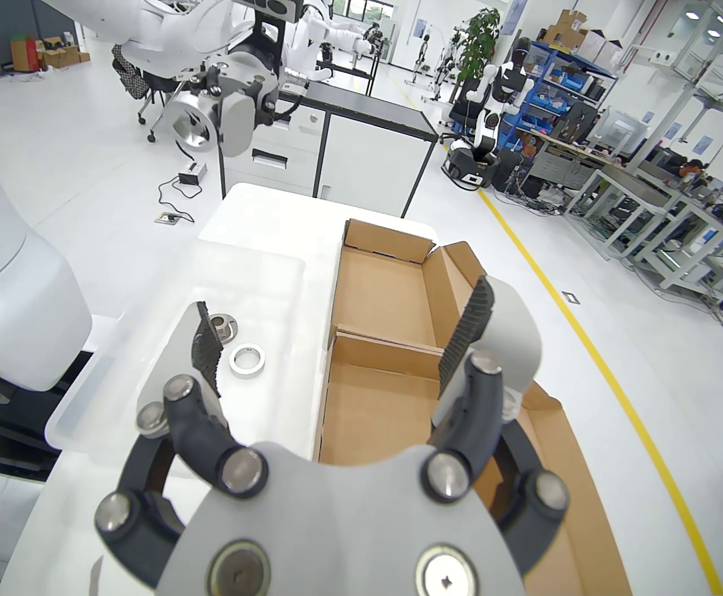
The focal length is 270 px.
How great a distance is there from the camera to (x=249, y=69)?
0.922 ft

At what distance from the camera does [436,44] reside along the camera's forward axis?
518.1cm

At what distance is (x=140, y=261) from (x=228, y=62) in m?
1.613

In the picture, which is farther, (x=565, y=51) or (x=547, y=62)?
(x=547, y=62)

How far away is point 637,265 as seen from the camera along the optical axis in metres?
2.898

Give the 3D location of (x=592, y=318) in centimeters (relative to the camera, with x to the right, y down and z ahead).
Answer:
(190.5, 24.4, 201.7)

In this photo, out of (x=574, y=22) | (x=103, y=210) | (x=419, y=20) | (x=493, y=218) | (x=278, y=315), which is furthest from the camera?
(x=419, y=20)

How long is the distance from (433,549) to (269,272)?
0.457m

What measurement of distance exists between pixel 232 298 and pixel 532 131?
15.832 feet

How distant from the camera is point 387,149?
940 mm

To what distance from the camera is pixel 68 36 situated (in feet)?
10.106

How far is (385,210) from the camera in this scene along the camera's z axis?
1.090 meters

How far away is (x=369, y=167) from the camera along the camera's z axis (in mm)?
986

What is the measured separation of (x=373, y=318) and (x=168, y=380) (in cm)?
44.4

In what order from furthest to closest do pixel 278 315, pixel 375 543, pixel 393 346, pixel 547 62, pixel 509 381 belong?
pixel 547 62
pixel 278 315
pixel 393 346
pixel 509 381
pixel 375 543

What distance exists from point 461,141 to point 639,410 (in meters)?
3.481

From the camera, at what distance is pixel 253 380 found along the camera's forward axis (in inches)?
15.06

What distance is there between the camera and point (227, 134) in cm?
25.0

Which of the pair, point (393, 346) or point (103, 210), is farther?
point (103, 210)

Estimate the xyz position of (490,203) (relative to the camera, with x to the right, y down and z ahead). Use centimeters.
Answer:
(171.0, -101.8, 322.9)

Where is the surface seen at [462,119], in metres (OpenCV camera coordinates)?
(1.669, -2.468, 3.874)

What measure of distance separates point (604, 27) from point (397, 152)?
5.840m

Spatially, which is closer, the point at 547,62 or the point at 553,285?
the point at 553,285
